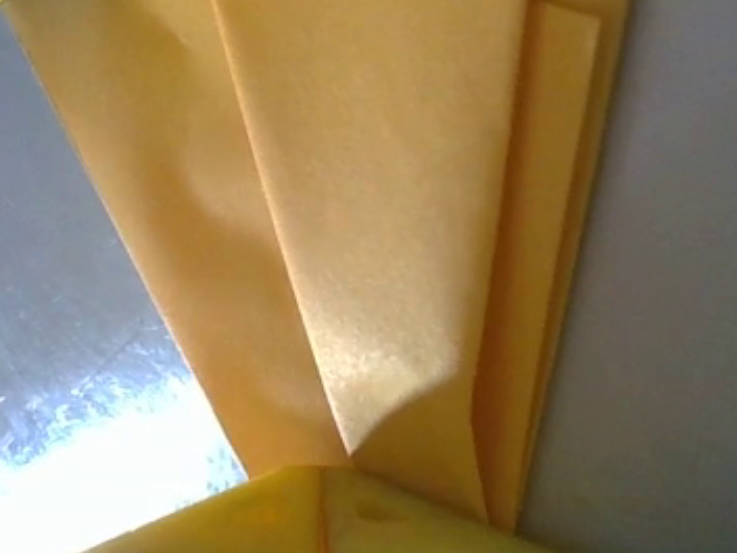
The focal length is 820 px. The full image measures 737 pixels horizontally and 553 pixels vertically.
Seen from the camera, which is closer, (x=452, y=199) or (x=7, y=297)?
(x=452, y=199)

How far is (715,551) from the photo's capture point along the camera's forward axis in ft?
0.219

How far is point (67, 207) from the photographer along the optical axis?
12.0 centimetres

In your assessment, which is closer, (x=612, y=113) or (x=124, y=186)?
(x=612, y=113)

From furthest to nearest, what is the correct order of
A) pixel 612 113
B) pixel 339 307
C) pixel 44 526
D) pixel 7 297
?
1. pixel 44 526
2. pixel 7 297
3. pixel 339 307
4. pixel 612 113

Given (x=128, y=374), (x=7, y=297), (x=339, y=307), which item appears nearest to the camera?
(x=339, y=307)

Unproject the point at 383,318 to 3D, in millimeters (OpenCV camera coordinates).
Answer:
(1, 4, 79)

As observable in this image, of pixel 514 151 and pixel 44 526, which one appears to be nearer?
pixel 514 151

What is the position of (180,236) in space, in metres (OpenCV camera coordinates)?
(-0.022, -0.005, 0.095)

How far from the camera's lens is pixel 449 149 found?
65 millimetres

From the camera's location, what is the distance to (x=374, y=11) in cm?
6.4

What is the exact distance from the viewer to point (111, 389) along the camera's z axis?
0.136 m

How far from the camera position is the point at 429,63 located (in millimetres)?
63

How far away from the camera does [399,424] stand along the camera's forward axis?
83 mm

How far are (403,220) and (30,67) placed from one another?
68mm

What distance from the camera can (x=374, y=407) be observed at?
8.5cm

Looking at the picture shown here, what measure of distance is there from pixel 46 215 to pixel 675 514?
0.100 meters

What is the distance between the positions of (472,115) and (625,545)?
1.54 inches

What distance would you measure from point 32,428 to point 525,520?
130 mm

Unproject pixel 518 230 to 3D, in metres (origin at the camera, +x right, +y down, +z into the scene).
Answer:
(0.012, -0.004, 0.065)

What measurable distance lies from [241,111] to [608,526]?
5.0 cm

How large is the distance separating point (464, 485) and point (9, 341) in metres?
0.116

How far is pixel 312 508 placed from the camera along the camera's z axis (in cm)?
8.1
